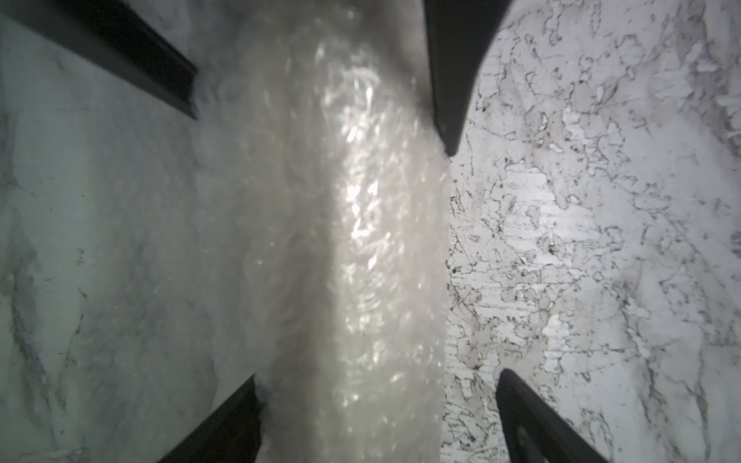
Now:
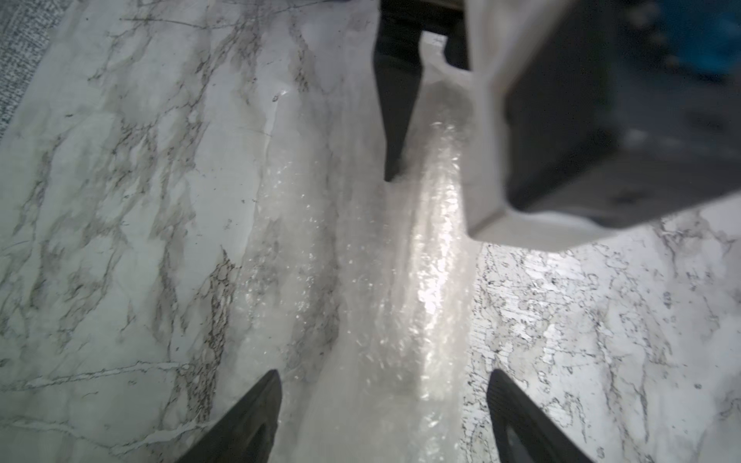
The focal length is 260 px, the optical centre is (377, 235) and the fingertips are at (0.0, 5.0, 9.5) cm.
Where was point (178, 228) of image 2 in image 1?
[20, 276]
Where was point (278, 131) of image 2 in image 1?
[107, 102]
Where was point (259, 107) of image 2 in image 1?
[77, 68]
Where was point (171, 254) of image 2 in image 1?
[22, 312]
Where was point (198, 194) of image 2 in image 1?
[32, 223]
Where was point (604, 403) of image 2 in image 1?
[641, 415]
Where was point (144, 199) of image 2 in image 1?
out of view
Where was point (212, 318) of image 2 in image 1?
[93, 387]
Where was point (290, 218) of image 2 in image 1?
[158, 231]
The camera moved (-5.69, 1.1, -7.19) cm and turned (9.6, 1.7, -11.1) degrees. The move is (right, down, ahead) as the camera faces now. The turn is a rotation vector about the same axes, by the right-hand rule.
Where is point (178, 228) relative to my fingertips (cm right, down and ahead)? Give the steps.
In image 1: (20, 276)
Lens distortion: small
With the camera's turn undone = (20, 276) rotated by (-9.6, -1.7, 11.1) degrees = (-16, 249)
Shift in x = -16 − 178 = -194 px
Pixels from centre = -16 − 377 = -393 px
Depth = (focal length × move right − pixels from centre × move ahead) ÷ shift = (260 × (-5.69) − (-393) × (-7.19)) ÷ (-194) = (-1479.4 − 2825.67) ÷ (-194) = -4305.07 ÷ (-194) = 22.2 cm
Right of the camera = (x − centre x) × depth ÷ focal length = (178 − 377) × 22.2 ÷ 260 = -17.0 cm
Down from the camera = (y − centre y) × depth ÷ focal length = (228 − 235) × 22.2 ÷ 260 = -0.6 cm
From the fingertips = (right, down, depth) − fingertips = (-17.0, -0.6, 22.2) − (0.0, 5.0, 9.5) = (-17.0, -5.6, 12.7) cm
If I closed now, would that point be between the fingertips? no
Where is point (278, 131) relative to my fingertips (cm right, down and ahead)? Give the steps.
In image 1: (107, 102)
Lens distortion: small
With the camera's turn undone = (107, 102) rotated by (-9.6, -1.7, 11.1) degrees = (139, 104)
Shift in x = 139 − 278 = -139 px
Pixels from centre = 139 − 377 = -238 px
Depth = (focal length × move right − pixels from centre × move ahead) ÷ shift = (260 × (-5.69) − (-238) × (-7.19)) ÷ (-139) = (-1479.4 − 1711.22) ÷ (-139) = -3190.62 ÷ (-139) = 23.0 cm
Right of the camera ≈ -8.8 cm
Down from the camera ≈ -8.6 cm
From the fingertips = (right, down, depth) − fingertips = (-8.8, -8.6, 23.0) − (0.0, 5.0, 9.5) = (-8.8, -13.6, 13.5) cm
If I closed now, would that point be between the fingertips? no
